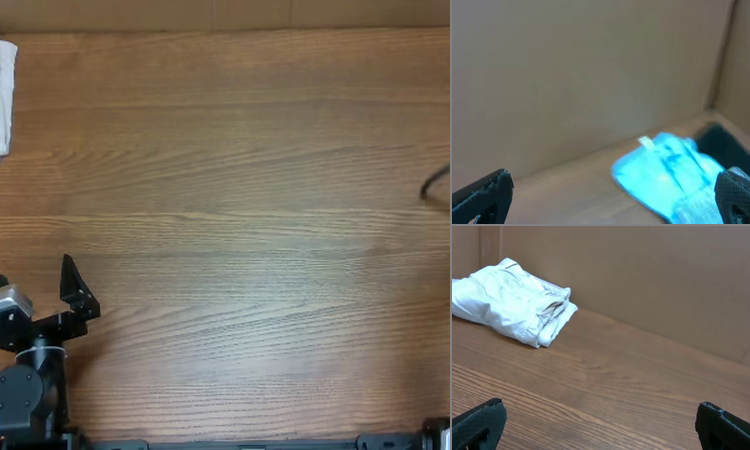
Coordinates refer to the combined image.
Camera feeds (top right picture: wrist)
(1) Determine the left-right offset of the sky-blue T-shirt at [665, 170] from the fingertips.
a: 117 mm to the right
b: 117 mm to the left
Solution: a
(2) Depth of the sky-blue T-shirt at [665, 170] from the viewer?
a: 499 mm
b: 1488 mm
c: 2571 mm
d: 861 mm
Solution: a
